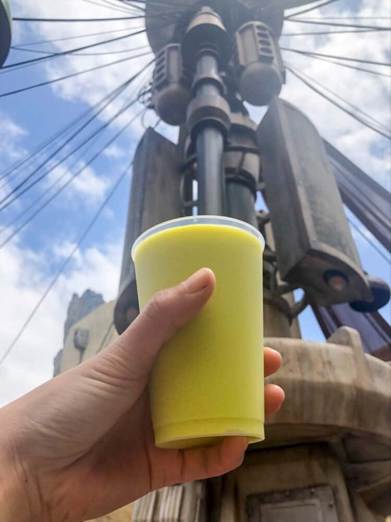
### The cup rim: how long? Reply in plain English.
Looks like 7.0 cm.

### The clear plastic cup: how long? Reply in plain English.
Looks like 12.6 cm.

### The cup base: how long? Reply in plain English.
Looks like 5.9 cm.

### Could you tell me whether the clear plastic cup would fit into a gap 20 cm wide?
Yes

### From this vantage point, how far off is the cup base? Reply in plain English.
Close to 38.1 cm.

